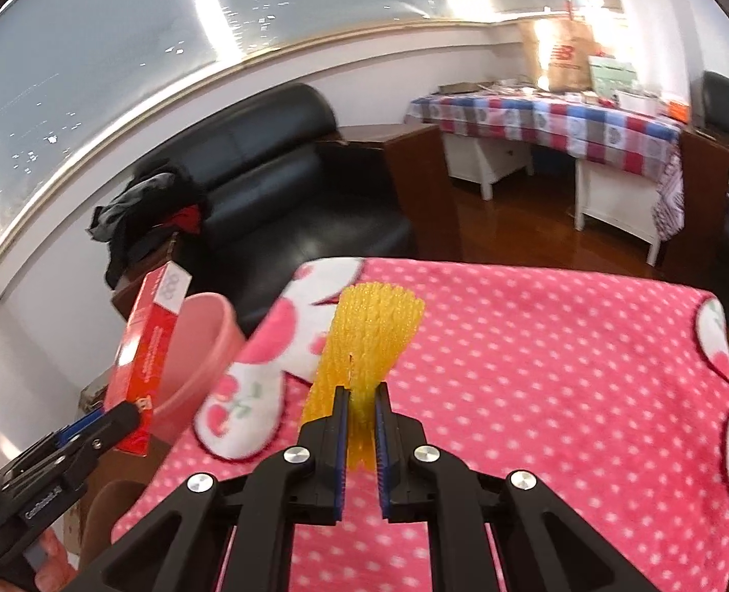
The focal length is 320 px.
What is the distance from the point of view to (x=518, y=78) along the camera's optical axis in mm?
1272

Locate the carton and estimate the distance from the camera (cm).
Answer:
[151, 348], 17.3 cm

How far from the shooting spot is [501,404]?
215 mm

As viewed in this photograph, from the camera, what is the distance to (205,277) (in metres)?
0.835

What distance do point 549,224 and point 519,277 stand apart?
1150 mm

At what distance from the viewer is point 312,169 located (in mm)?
1072

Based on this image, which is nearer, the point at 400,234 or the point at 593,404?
the point at 593,404

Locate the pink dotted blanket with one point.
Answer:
[536, 363]

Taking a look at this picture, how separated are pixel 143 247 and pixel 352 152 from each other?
0.635 m

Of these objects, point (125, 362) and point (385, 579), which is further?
point (125, 362)

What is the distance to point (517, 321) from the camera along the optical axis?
26.4cm

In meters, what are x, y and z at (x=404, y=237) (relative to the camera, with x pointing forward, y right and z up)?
(0.795, 0.102, 0.150)

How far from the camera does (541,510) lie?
2.01 inches

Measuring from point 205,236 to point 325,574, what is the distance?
1064mm

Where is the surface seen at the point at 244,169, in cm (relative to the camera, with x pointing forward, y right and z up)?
(102.4, -43.3, 46.3)

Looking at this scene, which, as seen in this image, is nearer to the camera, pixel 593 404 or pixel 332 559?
pixel 332 559

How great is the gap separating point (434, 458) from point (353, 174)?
3.062 feet

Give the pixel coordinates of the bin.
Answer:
(204, 344)

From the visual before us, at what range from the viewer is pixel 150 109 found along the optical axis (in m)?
0.852

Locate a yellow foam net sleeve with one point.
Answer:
(369, 327)

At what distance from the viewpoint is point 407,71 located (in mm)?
1350
